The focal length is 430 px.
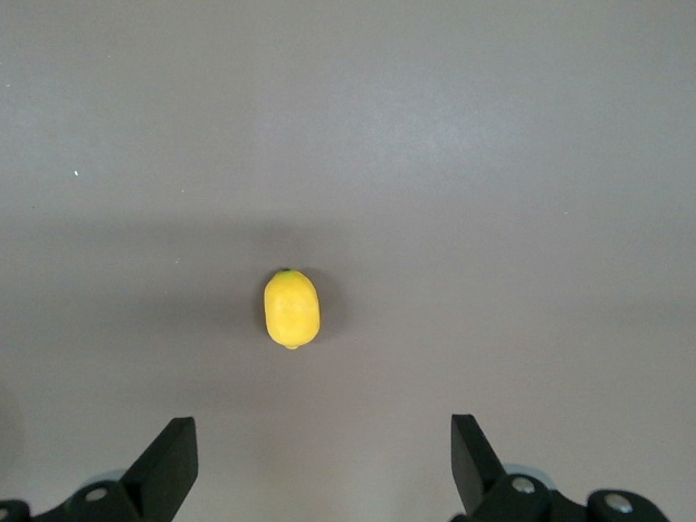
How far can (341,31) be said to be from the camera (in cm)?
45.9

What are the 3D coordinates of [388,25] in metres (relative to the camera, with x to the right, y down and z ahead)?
(0.043, -0.250, 0.458)

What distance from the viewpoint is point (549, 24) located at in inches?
18.09

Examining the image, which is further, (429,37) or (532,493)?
(429,37)

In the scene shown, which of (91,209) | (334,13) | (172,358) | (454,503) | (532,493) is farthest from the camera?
(454,503)

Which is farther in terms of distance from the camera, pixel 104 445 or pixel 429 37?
pixel 104 445

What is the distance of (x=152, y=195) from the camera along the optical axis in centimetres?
49.2

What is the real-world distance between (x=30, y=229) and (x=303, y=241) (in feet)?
1.031

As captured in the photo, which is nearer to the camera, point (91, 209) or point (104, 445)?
point (91, 209)

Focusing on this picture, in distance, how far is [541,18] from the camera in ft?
1.503

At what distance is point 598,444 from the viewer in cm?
56.5

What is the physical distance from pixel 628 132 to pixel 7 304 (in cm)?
75.2

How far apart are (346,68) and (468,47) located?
0.133 meters

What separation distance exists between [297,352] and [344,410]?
9.9 centimetres

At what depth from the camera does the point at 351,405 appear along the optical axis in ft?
1.801

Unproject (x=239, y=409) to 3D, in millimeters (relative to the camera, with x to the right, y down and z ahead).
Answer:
(-138, 189, 548)

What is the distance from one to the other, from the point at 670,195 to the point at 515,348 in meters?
0.254

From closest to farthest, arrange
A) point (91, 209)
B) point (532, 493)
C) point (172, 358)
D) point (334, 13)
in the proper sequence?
point (532, 493)
point (334, 13)
point (91, 209)
point (172, 358)

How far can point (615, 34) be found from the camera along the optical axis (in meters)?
0.462

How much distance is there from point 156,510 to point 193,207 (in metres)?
0.417

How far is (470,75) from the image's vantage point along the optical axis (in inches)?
18.48

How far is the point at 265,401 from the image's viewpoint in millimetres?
547

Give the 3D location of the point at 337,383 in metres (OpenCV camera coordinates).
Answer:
(-0.012, 0.155, 0.543)
